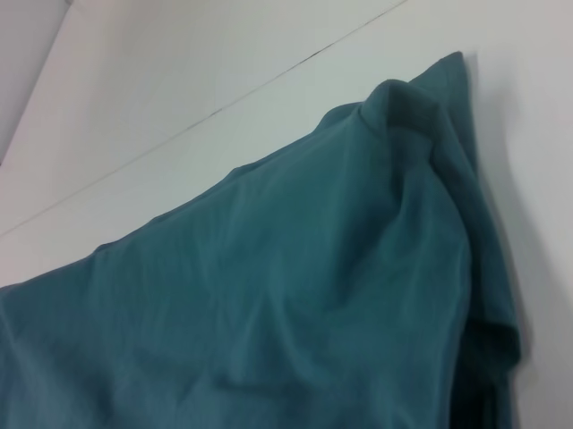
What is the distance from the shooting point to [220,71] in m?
0.511

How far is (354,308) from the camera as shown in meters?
0.271

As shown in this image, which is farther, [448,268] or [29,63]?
[29,63]

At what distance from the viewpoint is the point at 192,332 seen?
0.352 meters

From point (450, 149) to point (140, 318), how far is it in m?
0.251

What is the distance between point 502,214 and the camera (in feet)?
0.808

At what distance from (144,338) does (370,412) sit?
197mm

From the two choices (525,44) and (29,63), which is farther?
(29,63)

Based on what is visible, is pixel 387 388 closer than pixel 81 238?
Yes

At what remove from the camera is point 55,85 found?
0.914 m

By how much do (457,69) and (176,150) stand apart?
10.96 inches

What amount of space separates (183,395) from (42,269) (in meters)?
0.334

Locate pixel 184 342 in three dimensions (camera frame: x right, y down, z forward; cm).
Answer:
(-6.9, 8.1, 35.2)

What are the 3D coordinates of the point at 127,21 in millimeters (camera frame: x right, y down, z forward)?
(-238, -285, 793)

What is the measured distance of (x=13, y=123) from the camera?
3.213ft

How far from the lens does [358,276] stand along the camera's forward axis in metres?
0.278

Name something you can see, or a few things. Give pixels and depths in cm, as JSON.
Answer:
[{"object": "shirt", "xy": [269, 305], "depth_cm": 30.9}]

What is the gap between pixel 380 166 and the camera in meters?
0.280
